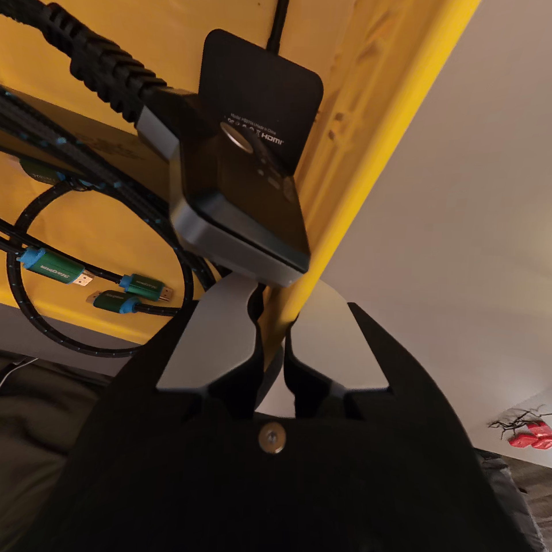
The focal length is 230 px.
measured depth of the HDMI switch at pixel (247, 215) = 60 mm
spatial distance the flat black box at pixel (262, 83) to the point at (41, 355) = 438 mm
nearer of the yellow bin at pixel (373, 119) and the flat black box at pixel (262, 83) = the yellow bin
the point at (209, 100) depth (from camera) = 119 mm
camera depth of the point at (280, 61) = 110 mm
